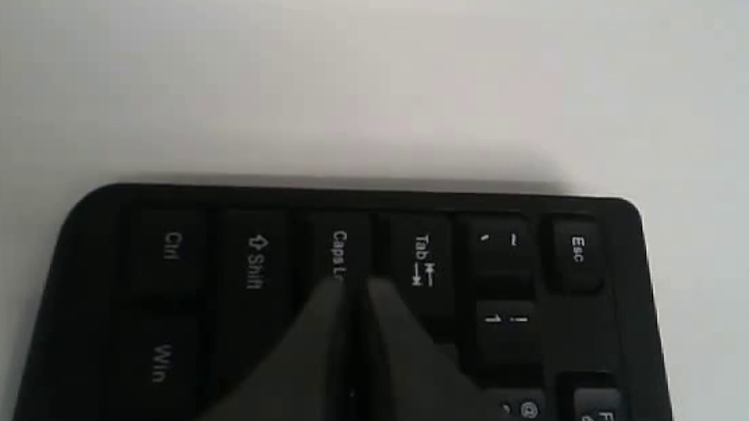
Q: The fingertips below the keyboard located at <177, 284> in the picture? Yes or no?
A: Yes.
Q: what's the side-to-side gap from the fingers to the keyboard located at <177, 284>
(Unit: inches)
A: 1.5 inches left to line up with the keyboard located at <177, 284>.
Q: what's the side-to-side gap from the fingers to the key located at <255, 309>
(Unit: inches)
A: 0.8 inches left to line up with the key located at <255, 309>.
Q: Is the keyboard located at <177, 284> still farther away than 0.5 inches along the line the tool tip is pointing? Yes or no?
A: Yes.
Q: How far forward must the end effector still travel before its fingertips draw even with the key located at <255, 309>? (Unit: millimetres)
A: Roughly 24 millimetres ahead of the tips.
